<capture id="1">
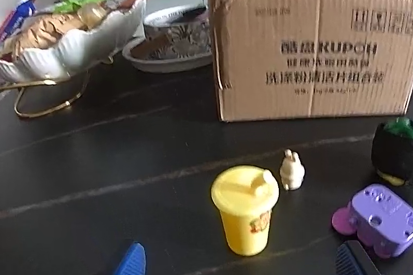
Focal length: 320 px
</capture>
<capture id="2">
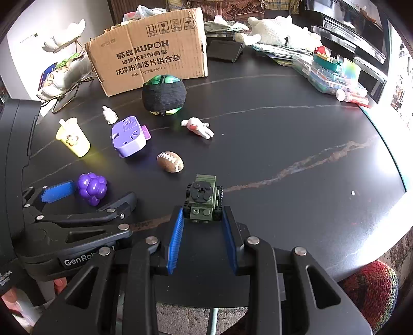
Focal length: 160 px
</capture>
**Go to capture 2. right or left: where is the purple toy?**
left

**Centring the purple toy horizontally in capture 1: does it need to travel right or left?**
left

